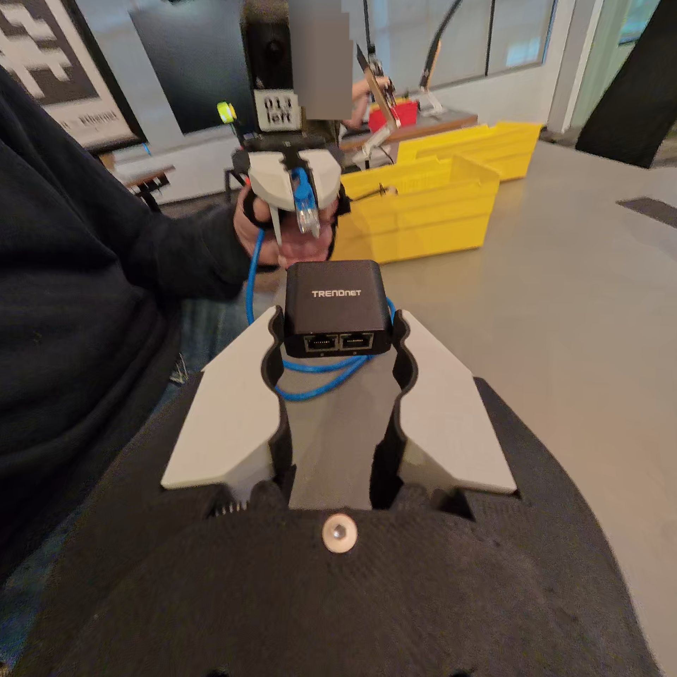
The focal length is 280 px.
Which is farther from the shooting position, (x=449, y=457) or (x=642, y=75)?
(x=642, y=75)

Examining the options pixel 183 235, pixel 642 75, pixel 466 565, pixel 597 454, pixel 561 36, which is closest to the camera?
pixel 466 565

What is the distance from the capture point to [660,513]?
0.166 meters

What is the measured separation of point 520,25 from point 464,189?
531.1 cm

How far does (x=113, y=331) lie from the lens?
0.302 m

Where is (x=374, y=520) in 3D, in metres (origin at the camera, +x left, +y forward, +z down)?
(-0.007, 0.052, 0.033)

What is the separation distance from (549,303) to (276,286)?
0.396m

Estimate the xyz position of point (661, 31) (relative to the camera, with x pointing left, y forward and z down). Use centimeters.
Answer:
(-99.0, 87.0, -94.0)

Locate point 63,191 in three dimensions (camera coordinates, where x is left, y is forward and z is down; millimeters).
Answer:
(309, 320, -165)

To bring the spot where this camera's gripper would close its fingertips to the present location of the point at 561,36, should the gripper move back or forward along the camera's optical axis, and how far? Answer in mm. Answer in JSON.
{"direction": "forward", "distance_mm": 3385}

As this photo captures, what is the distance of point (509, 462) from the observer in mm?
66

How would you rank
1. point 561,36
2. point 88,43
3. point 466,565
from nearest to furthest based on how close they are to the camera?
point 466,565
point 88,43
point 561,36

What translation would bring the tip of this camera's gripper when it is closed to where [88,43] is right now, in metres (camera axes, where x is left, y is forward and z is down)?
(0.512, 0.428, -0.589)

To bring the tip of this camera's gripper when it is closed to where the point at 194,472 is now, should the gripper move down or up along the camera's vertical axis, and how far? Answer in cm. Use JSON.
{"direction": "down", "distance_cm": 4.4}

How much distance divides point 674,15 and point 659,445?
1445 mm

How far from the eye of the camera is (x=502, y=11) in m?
3.483

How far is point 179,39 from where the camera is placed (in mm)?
2740

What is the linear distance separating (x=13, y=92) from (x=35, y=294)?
219 millimetres

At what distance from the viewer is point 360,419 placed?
0.826ft

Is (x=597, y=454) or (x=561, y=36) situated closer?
(x=597, y=454)

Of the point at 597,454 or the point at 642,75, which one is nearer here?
the point at 597,454

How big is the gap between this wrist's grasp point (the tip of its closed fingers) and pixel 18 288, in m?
0.294

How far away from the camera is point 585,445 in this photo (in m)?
0.201

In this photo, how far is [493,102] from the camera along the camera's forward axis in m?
3.918

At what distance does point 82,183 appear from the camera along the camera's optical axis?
339mm

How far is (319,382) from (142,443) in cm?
22.9

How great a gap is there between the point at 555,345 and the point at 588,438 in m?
0.101
